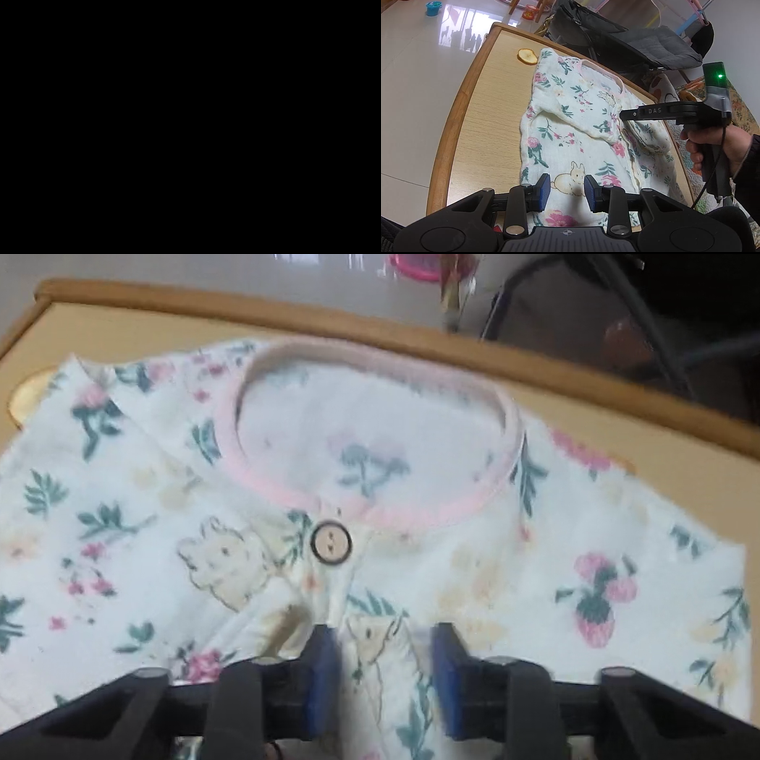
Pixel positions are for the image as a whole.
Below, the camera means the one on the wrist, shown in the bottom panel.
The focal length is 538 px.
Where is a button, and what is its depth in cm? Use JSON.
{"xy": [329, 544], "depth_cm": 18.8}
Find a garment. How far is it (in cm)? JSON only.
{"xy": [103, 532], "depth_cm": 18.2}
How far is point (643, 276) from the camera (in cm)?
46.2
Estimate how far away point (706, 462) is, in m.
0.222
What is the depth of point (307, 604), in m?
0.172
